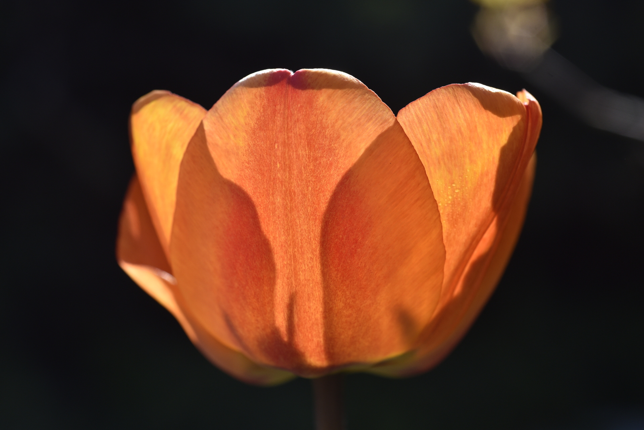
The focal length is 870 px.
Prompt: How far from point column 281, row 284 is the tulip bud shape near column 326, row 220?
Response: Roughly 1.4 centimetres.

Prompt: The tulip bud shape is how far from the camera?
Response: 14.0 centimetres or so.

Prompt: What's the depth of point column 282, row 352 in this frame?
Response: About 15.0 centimetres.

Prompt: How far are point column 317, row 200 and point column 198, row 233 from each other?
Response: Straight line: 2.3 centimetres.

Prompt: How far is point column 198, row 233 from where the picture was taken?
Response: That's 14.8 centimetres.

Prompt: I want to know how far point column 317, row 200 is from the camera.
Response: Somewhere near 13.9 centimetres.

